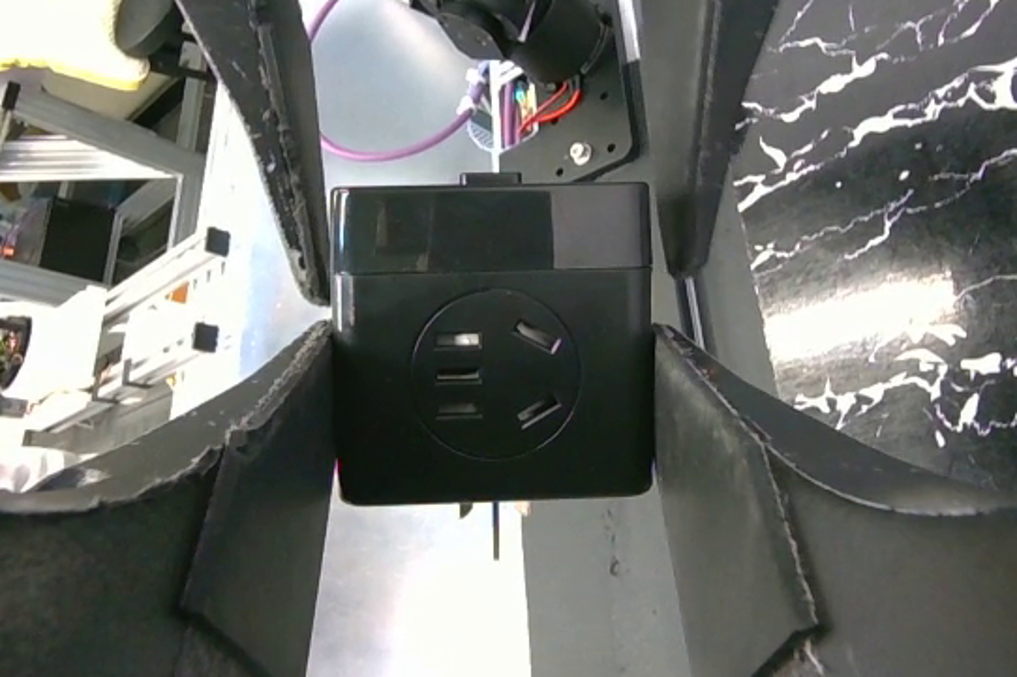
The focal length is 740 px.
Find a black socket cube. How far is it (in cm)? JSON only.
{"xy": [492, 357], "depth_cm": 13.1}
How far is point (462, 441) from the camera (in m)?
0.13
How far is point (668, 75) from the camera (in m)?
0.15
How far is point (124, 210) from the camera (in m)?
2.79
